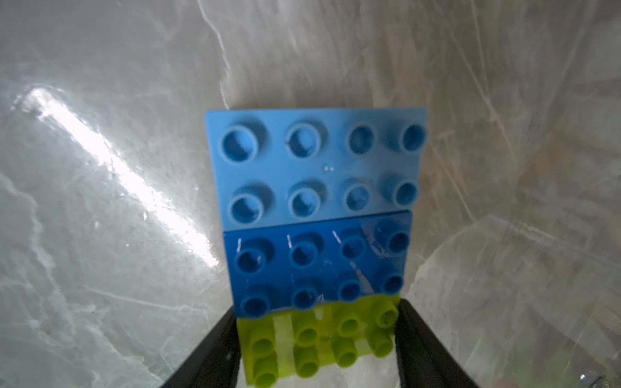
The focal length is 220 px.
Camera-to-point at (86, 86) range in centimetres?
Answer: 7.7
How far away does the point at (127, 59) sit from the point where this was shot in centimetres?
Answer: 7.7
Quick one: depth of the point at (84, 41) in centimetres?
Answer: 7.3
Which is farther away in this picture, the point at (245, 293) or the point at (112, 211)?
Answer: point at (112, 211)
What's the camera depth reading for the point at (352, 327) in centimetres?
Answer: 8.4
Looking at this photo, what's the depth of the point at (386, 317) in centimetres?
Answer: 8.7
